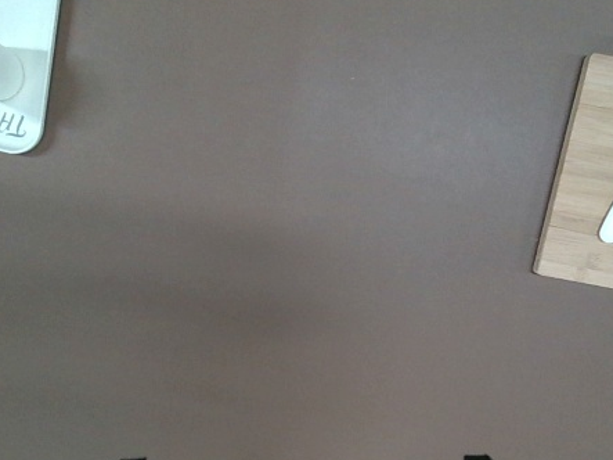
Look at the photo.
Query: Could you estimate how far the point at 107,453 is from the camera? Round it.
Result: Its depth is about 66 centimetres.
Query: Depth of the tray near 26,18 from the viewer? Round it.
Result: It's roughly 60 centimetres from the lens.
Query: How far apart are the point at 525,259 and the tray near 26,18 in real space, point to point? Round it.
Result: Just about 60 centimetres.
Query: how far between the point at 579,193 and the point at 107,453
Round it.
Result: Best guess: 63 centimetres.
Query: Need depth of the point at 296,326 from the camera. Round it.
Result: Close to 62 centimetres.
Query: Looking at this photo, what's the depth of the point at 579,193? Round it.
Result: Looks like 56 centimetres.
